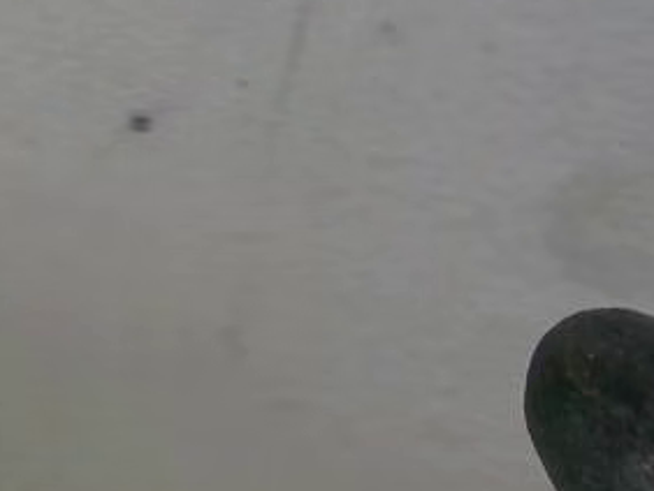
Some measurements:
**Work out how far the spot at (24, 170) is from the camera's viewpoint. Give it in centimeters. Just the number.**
34.7

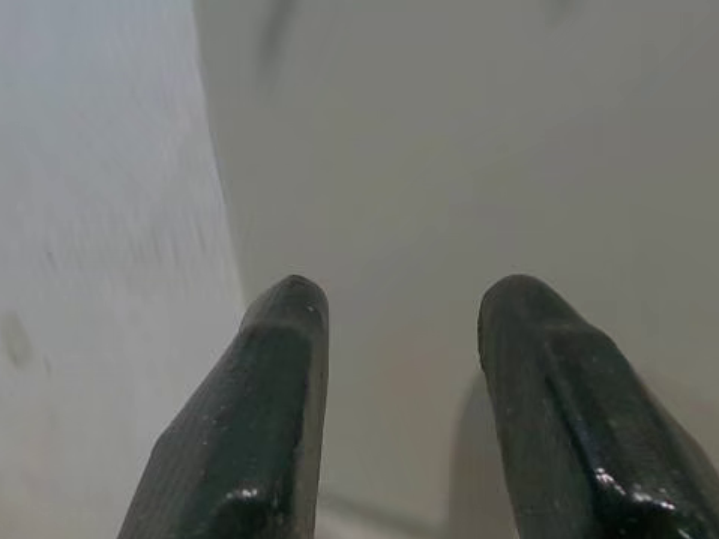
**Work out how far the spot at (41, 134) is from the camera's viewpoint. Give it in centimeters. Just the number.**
23.2

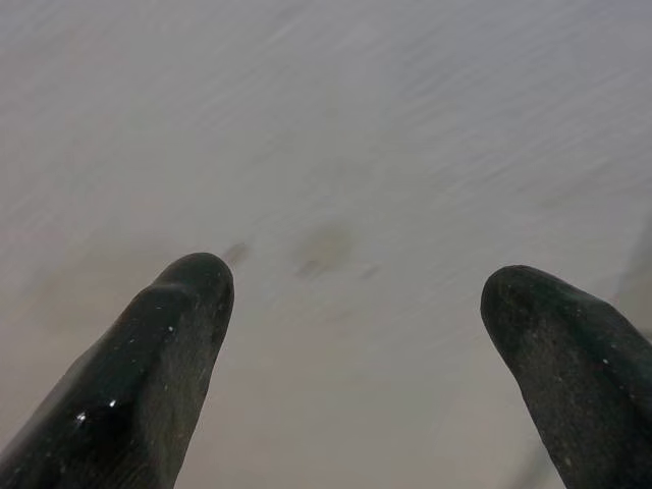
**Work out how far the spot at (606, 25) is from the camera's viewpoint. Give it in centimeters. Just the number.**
15.0

